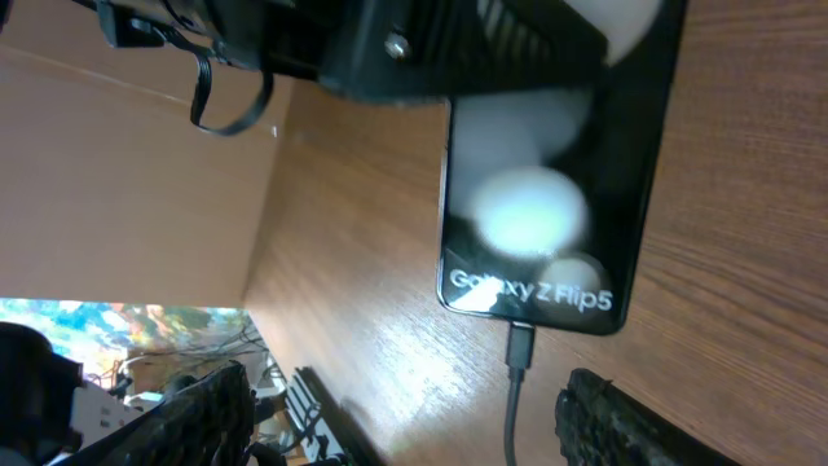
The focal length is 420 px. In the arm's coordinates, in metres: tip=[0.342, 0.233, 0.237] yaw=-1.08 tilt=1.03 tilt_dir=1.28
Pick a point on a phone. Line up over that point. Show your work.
Phone: at (553, 150)
Spot straight below the gripper: (726, 349)
Gap right in the image ≈ 0.006 m (measured parallel to the ground, though from here the point appears left of the landing spot)
Gap up in the image ≈ 0.072 m
Image right, in the arm's axes = (cos(yaw), sin(yaw)) = (cos(-1.08), sin(-1.08)) = (0.471, -0.882)
Image up, in the arm's axes = (-sin(yaw), cos(yaw)) = (0.882, 0.471)
Move = gap right × image right + gap up × image up = 0.006 × (0.471, -0.882) + 0.072 × (0.882, 0.471) = (0.066, 0.029) m
Target = tip + move = (0.342, 0.233) + (0.066, 0.029) = (0.408, 0.262) m
Length of the move = √(0.066² + 0.029²) = 0.072 m
Lined up before moving (within 0.02 m)? 0.072 ≥ 0.02, so no
